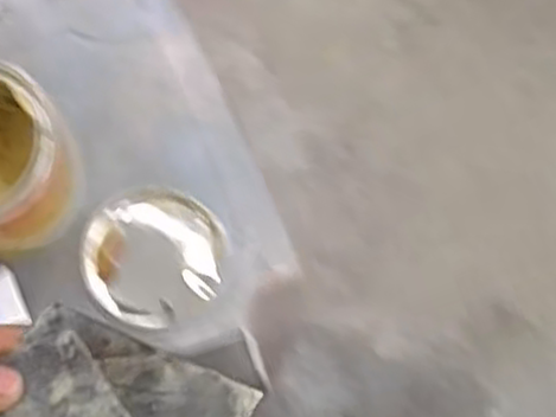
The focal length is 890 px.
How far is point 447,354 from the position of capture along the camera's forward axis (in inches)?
54.83

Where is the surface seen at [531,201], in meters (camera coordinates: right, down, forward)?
(0.373, -0.008, 1.399)

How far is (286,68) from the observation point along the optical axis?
151.5cm

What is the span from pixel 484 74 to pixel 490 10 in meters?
0.128

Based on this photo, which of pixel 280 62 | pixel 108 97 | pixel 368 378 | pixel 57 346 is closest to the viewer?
pixel 57 346

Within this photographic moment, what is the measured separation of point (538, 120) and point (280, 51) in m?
0.421

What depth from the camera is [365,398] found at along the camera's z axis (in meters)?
1.378

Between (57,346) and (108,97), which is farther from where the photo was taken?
(108,97)

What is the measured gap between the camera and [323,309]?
139.6cm

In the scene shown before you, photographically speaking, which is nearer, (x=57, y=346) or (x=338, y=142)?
(x=57, y=346)

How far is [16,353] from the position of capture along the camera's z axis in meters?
0.354

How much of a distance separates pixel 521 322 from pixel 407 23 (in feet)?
1.710

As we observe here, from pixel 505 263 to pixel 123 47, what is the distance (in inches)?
27.83

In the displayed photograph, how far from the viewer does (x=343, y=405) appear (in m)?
1.369

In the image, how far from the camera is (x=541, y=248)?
139.8cm

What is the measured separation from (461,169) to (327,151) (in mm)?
206

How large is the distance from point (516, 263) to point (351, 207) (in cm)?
25.7

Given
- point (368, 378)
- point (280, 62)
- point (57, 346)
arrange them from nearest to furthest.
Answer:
point (57, 346)
point (368, 378)
point (280, 62)

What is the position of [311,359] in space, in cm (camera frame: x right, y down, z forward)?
(4.9, 22.9, 136.6)

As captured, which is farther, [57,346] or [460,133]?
[460,133]

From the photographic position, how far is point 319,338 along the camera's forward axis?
1383 millimetres

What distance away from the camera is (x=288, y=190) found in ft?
4.726

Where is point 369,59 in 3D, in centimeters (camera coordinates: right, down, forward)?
(14.6, -24.2, 151.4)
